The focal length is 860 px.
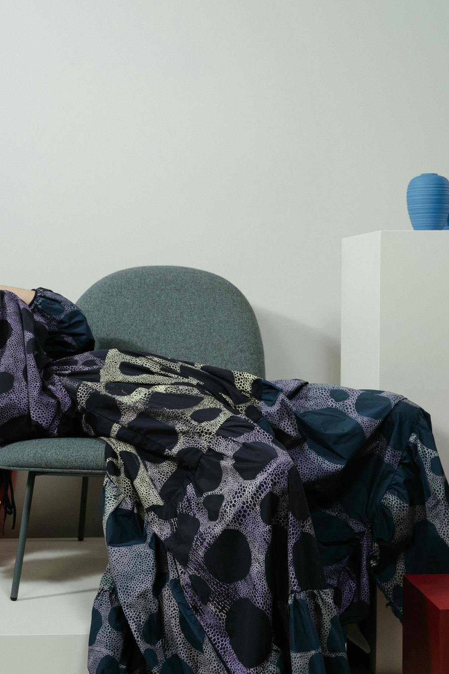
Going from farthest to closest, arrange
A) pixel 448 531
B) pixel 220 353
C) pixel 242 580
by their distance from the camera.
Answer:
pixel 220 353
pixel 448 531
pixel 242 580

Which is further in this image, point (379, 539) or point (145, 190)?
point (145, 190)

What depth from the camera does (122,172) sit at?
8.42ft

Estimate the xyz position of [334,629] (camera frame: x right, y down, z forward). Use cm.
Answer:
(20, 54, 161)

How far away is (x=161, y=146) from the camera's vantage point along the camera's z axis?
2582mm

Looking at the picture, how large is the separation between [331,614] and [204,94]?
160cm

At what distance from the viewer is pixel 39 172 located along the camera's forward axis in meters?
2.53

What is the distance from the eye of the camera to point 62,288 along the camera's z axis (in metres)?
2.57

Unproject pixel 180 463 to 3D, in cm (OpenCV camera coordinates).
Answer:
(-9, 26, 176)

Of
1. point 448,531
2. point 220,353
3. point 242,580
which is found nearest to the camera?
point 242,580

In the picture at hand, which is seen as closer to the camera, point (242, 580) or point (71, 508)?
point (242, 580)

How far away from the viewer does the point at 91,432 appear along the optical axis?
1962 millimetres

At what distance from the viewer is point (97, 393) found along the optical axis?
6.36ft

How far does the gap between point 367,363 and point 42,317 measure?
81 cm

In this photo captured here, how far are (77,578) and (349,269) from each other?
1056 millimetres

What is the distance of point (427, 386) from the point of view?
2075mm

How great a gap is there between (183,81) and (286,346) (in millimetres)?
867

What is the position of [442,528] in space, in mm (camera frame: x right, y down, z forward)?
(468, 413, 1912)

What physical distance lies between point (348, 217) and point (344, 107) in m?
0.34

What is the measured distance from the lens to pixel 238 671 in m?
1.55

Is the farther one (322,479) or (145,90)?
(145,90)

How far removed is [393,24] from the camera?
268cm

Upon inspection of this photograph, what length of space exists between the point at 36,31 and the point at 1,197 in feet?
1.65
